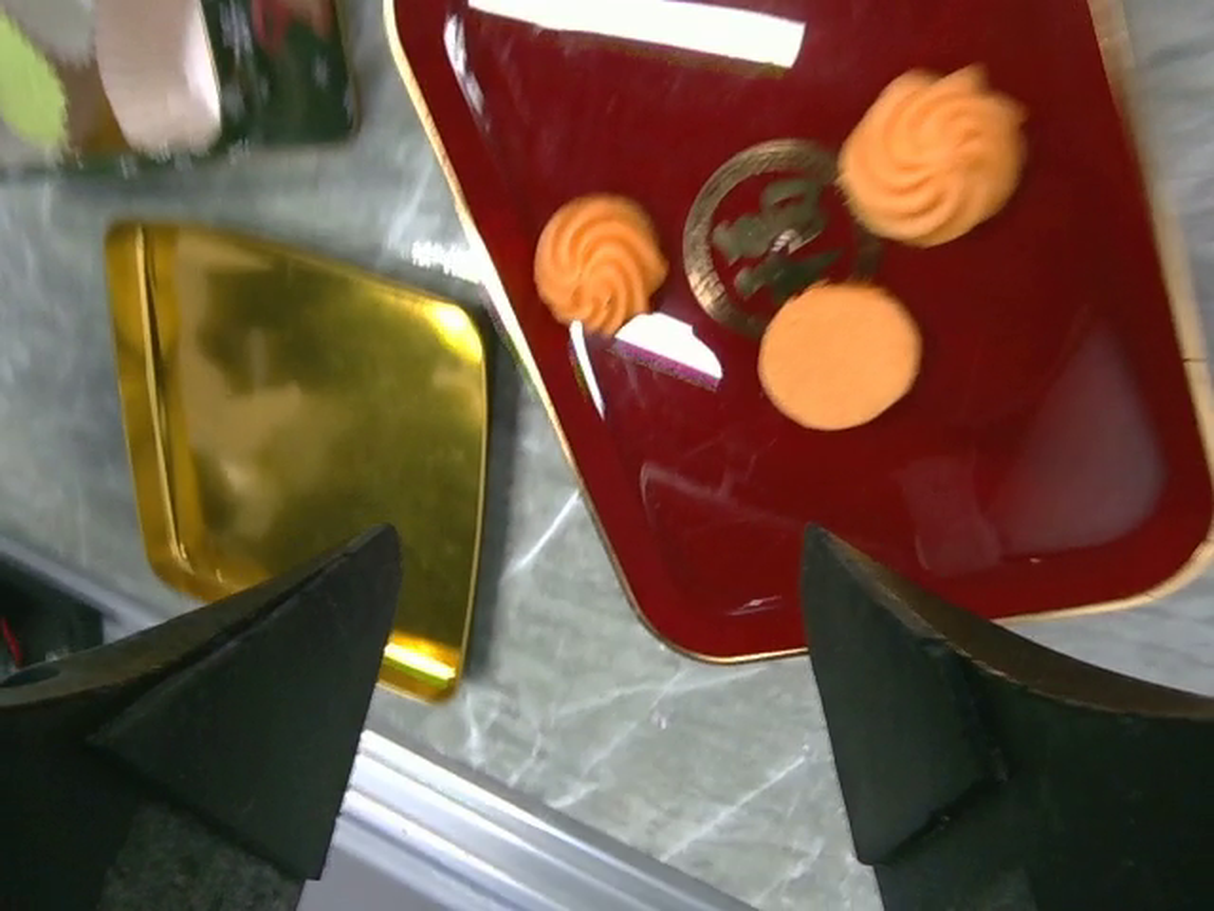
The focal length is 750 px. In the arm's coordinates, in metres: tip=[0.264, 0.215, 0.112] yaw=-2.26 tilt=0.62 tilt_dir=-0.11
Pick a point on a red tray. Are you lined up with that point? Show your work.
Red tray: at (1034, 483)
Going straight down, the gripper lands at: (724, 405)
Offset right in the image ≈ 0.090 m
Offset up in the image ≈ -0.014 m
Image right, in the arm's axes = (cos(yaw), sin(yaw)) = (cos(-2.26), sin(-2.26)) = (-0.636, -0.772)
Image up, in the arm's axes = (-sin(yaw), cos(yaw)) = (0.772, -0.636)
Move = offset right · image right + offset up · image up = 0.090 · (-0.636, -0.772) + (-0.014) · (0.772, -0.636) = (-0.068, -0.061) m
Target = tip + move = (0.264, 0.215) + (-0.068, -0.061) = (0.196, 0.154) m
Length of the move = √((-0.068)² + (-0.061)²) = 0.091 m
Lined up (within 0.02 m)? 0.091 ≥ 0.02, so no
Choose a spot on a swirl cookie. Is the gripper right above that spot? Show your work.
Swirl cookie: at (934, 156)
Going straight down, the gripper lands at: (724, 405)
Offset right in the image ≈ 0.053 m
Offset up in the image ≈ 0.073 m
Image right, in the arm's axes = (cos(yaw), sin(yaw)) = (cos(-2.26), sin(-2.26)) = (-0.636, -0.772)
Image up, in the arm's axes = (-sin(yaw), cos(yaw)) = (0.772, -0.636)
Move = offset right · image right + offset up · image up = 0.053 · (-0.636, -0.772) + 0.073 · (0.772, -0.636) = (0.023, -0.087) m
Target = tip + move = (0.264, 0.215) + (0.023, -0.087) = (0.287, 0.128) m
Length of the move = √(0.023² + (-0.087)²) = 0.090 m
Lined up (within 0.02 m)? 0.090 ≥ 0.02, so no
